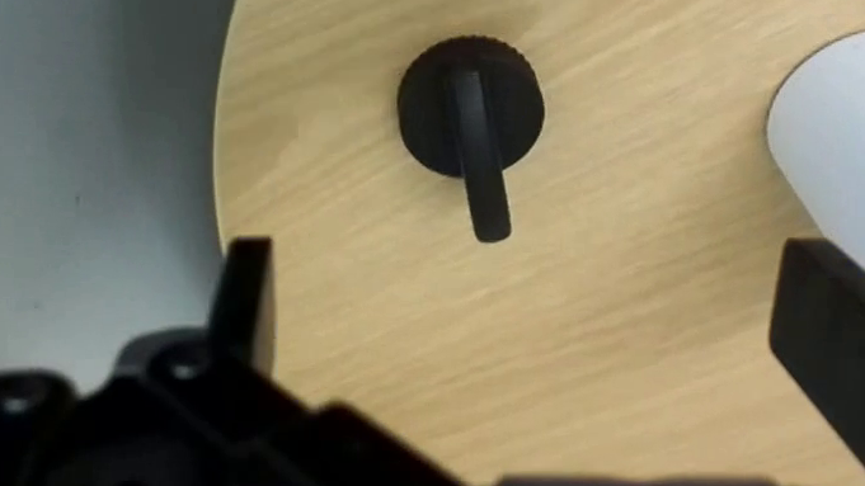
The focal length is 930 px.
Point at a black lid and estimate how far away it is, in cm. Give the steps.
Pixel: (435, 116)
Endpoints: (432, 170), (539, 85)
Span in the image = sqrt((539 - 432)^2 + (170 - 85)^2) = 137 px
Physical span: about 6.5 cm
Distance = focal length * physical span / span in the image = 930 * 6.5 / 137 = 44.1 cm
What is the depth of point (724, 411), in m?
0.581
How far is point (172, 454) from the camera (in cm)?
11.1
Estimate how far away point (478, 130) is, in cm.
39.8
